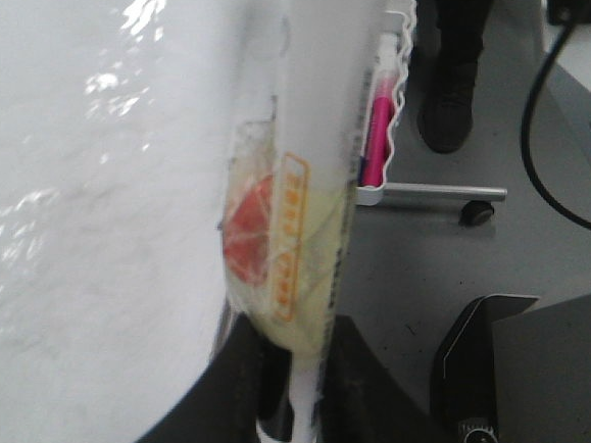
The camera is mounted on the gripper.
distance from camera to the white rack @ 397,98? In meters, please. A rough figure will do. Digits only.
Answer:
0.46
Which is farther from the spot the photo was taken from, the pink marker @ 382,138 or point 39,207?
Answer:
pink marker @ 382,138
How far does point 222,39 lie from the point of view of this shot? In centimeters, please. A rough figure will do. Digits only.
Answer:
25
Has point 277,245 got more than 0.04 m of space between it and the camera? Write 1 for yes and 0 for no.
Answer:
1
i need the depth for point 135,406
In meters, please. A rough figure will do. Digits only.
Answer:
0.18
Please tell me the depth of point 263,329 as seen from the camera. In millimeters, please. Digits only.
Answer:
96
